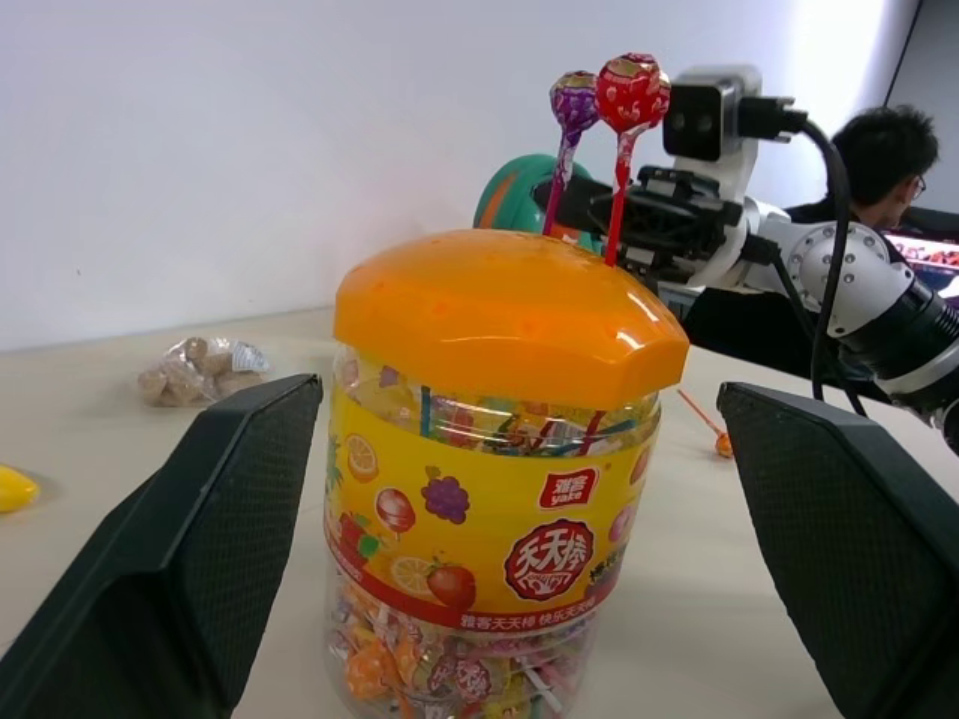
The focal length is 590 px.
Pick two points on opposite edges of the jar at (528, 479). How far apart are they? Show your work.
Actual span: about 11.7 cm
Opposite edges: (328, 469), (643, 486)
Span in pixels = sqrt((643 - 328)^2 + (486 - 469)^2) = 315 px
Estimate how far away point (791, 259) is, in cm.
34.9
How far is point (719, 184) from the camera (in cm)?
31.9
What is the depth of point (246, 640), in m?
0.071
